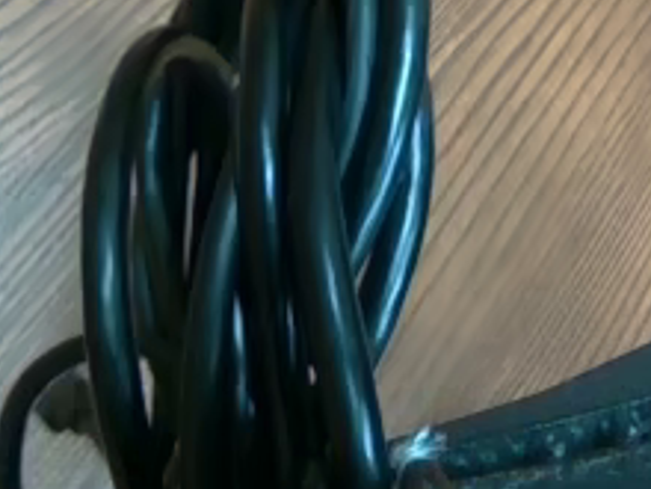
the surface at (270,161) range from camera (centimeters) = 10.1
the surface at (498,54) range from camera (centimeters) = 45.9
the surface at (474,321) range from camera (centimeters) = 43.9
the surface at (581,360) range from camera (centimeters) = 46.1
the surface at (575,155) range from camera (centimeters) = 47.2
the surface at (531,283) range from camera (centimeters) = 45.3
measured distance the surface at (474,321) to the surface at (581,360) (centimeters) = 6.3
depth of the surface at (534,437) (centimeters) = 12.2
